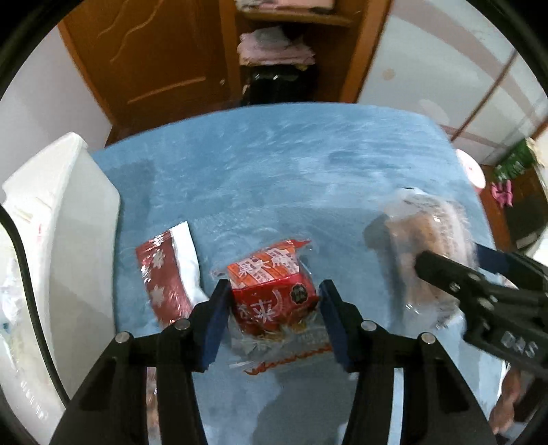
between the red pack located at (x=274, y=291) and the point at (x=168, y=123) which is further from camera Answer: point at (x=168, y=123)
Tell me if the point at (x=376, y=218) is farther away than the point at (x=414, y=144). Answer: no
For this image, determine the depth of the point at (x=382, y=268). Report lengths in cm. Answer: 15.4
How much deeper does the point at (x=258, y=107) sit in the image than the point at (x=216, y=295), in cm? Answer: 10.9
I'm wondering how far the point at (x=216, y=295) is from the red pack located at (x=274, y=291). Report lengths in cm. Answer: 2.8
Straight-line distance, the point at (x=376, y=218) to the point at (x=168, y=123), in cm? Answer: 134.3
